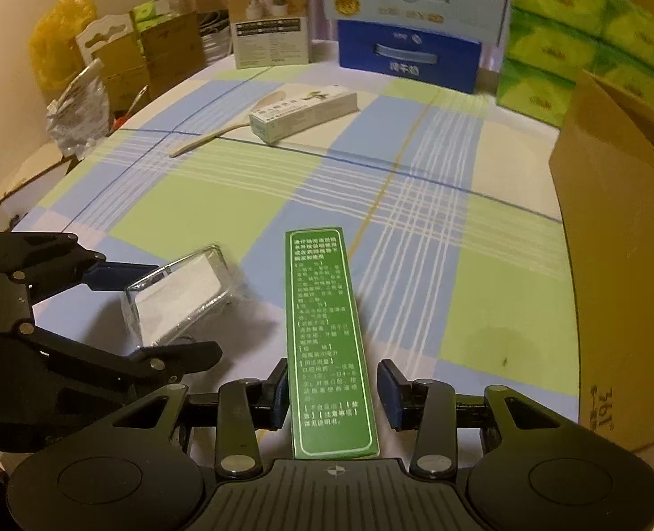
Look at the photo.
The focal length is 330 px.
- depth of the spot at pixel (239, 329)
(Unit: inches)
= 8.0
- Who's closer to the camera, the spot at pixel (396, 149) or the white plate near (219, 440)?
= not in view
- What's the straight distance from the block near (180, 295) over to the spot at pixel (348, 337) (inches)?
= 3.9
